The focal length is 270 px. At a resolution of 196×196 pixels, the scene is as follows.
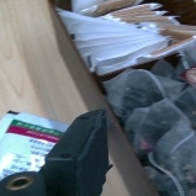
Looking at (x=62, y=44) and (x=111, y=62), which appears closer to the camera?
(x=111, y=62)

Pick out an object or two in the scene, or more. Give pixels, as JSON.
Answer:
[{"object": "dark mesh tea bags", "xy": [191, 127]}]

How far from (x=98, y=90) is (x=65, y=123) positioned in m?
0.07

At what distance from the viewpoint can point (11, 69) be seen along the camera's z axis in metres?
0.27

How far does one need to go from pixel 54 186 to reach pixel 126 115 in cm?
10.4

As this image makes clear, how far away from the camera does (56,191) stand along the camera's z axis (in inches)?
2.82

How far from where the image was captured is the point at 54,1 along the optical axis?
0.810ft

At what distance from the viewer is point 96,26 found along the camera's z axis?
0.721ft

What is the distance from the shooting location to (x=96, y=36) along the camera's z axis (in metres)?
0.21

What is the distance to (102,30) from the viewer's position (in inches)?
8.57

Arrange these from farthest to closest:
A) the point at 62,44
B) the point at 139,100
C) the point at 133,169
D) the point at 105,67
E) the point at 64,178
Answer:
the point at 62,44, the point at 105,67, the point at 139,100, the point at 133,169, the point at 64,178

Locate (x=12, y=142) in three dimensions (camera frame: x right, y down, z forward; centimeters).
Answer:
(-6.2, 3.4, 21.9)

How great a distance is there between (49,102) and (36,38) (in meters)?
0.08

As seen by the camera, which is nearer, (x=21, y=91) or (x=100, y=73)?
(x=100, y=73)

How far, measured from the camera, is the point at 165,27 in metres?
0.22

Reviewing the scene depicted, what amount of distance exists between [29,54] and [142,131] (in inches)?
6.24

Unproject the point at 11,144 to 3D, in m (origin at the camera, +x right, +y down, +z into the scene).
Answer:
(-0.062, 0.035, 0.217)

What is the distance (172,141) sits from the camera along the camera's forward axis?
0.16 m
